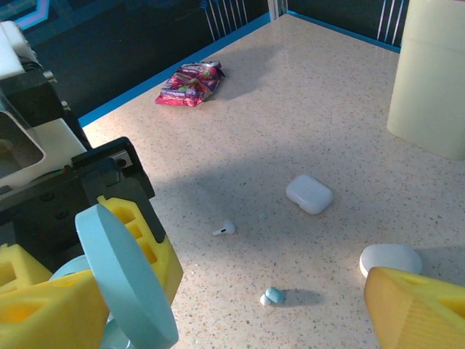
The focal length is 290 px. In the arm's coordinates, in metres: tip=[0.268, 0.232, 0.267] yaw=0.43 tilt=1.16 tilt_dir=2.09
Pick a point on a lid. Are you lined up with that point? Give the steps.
Lid: pixel (123, 276)
Going straight down, the gripper lands: below the picture
Error right in the picture ≈ -0.031 m
Error up in the picture ≈ -0.002 m
Picture right, in the arm's axes = (cos(yaw), sin(yaw)) = (cos(0.43), sin(0.43)) = (0.909, 0.417)
Picture up, in the arm's axes = (-sin(yaw), cos(yaw)) = (-0.417, 0.909)
Move = error right × picture right + error up × picture up = -0.031 × (0.909, 0.417) + (-0.002) × (-0.417, 0.909) = (-0.027, -0.015) m
Goal = tip + move = (0.268, 0.232) + (-0.027, -0.015) = (0.241, 0.217) m
Distance to move = √((-0.027)² + (-0.015)²) = 0.031 m
Lined up (within 0.02 m)? 0.031 ≥ 0.02, so no
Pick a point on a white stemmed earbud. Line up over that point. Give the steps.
White stemmed earbud: pixel (226, 230)
Going straight down, the gripper lands: below the picture
Error right in the picture ≈ -0.064 m
Error up in the picture ≈ 0.160 m
Picture right, in the arm's axes = (cos(yaw), sin(yaw)) = (cos(0.43), sin(0.43)) = (0.909, 0.417)
Picture up, in the arm's axes = (-sin(yaw), cos(yaw)) = (-0.417, 0.909)
Move = error right × picture right + error up × picture up = -0.064 × (0.909, 0.417) + 0.160 × (-0.417, 0.909) = (-0.125, 0.119) m
Goal = tip + move = (0.268, 0.232) + (-0.125, 0.119) = (0.143, 0.351) m
Distance to move = √((-0.125)² + 0.119²) = 0.173 m
Lined up to begin with (within 0.02 m)? 0.173 ≥ 0.02, so no
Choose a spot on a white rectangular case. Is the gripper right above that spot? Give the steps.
White rectangular case: pixel (308, 195)
Going straight down, the gripper lands: below the picture
Error right in the picture ≈ 0.051 m
Error up in the picture ≈ 0.193 m
Picture right, in the arm's axes = (cos(yaw), sin(yaw)) = (cos(0.43), sin(0.43)) = (0.909, 0.417)
Picture up, in the arm's axes = (-sin(yaw), cos(yaw)) = (-0.417, 0.909)
Move = error right × picture right + error up × picture up = 0.051 × (0.909, 0.417) + 0.193 × (-0.417, 0.909) = (-0.034, 0.197) m
Goal = tip + move = (0.268, 0.232) + (-0.034, 0.197) = (0.234, 0.429) m
Distance to move = √((-0.034)² + 0.197²) = 0.200 m
Lined up (within 0.02 m)? 0.200 ≥ 0.02, so no
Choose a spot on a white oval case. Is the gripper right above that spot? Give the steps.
White oval case: pixel (389, 259)
Going straight down, the gripper lands: below the picture
Error right in the picture ≈ 0.121 m
Error up in the picture ≈ 0.093 m
Picture right, in the arm's axes = (cos(yaw), sin(yaw)) = (cos(0.43), sin(0.43)) = (0.909, 0.417)
Picture up, in the arm's axes = (-sin(yaw), cos(yaw)) = (-0.417, 0.909)
Move = error right × picture right + error up × picture up = 0.121 × (0.909, 0.417) + 0.093 × (-0.417, 0.909) = (0.071, 0.135) m
Goal = tip + move = (0.268, 0.232) + (0.071, 0.135) = (0.339, 0.367) m
Distance to move = √(0.071² + 0.135²) = 0.153 m
Lined up (within 0.02 m)? 0.153 ≥ 0.02, so no
